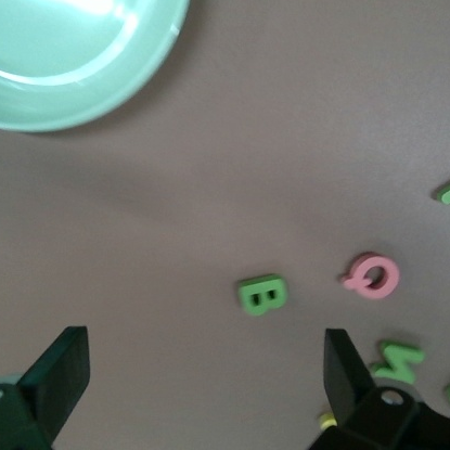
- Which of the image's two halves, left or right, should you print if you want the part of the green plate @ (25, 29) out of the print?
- right
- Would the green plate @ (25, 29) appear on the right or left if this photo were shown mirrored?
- right
